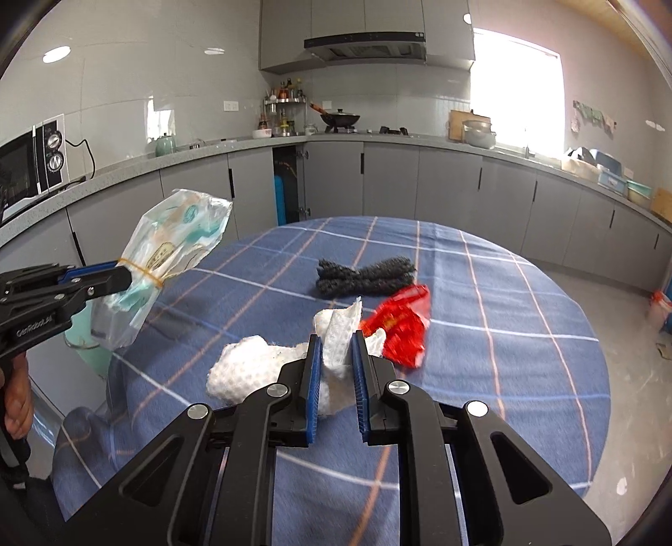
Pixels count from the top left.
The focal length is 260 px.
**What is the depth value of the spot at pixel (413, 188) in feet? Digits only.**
5.3

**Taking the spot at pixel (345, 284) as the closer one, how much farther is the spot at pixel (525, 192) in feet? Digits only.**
3.3

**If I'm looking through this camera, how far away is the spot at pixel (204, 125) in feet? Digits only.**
4.7

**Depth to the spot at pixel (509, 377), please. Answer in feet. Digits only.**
0.6

